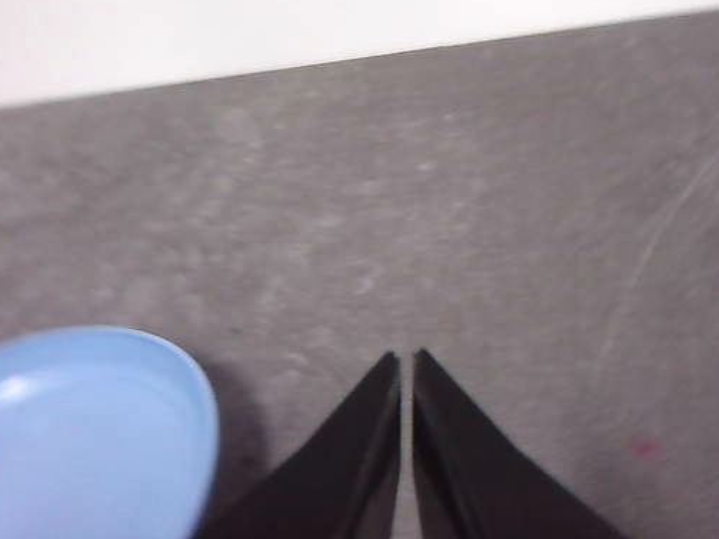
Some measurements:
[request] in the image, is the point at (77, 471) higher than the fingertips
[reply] No.
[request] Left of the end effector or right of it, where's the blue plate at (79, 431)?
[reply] That's left.
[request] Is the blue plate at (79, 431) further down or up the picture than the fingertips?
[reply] The blue plate at (79, 431) is further down in the picture.
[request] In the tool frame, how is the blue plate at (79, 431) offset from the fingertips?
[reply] It's 14.7 cm left, 12.4 cm down and 13.5 cm forward.
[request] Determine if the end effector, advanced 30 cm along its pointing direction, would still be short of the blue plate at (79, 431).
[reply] no
